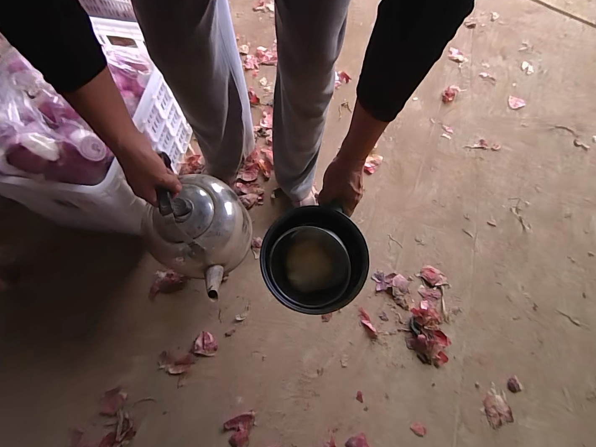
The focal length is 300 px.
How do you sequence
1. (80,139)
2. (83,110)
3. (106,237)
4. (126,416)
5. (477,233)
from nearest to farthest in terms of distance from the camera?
(83,110) < (80,139) < (126,416) < (477,233) < (106,237)

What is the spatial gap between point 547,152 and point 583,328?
61.8 centimetres

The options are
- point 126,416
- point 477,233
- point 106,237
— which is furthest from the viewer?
point 106,237

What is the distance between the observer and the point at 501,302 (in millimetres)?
862

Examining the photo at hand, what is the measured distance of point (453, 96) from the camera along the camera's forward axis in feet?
3.795

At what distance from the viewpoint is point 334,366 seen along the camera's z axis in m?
0.801

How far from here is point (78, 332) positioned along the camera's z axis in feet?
3.016

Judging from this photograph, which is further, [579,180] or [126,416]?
[579,180]

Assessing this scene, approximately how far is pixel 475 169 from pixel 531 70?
0.611 m

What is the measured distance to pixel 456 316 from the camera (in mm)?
846

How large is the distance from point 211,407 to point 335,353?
0.346 metres

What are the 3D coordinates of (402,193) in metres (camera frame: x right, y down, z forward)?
(0.357, -0.105, 1.005)

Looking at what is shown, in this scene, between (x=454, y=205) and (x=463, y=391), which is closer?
(x=463, y=391)

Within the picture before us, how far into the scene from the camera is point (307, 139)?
0.726m

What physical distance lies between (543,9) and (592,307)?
1429 millimetres

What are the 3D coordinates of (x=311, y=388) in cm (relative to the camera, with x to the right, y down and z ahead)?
(3.4, 43.2, 78.2)

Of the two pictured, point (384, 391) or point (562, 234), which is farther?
point (562, 234)

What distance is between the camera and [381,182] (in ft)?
3.317

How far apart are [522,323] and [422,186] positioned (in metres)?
0.494

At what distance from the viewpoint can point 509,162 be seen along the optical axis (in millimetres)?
1053

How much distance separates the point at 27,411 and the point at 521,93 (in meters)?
1.937

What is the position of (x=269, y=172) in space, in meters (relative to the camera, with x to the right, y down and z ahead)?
(-0.095, -0.172, 1.000)

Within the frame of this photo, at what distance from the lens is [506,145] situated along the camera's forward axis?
1.075m
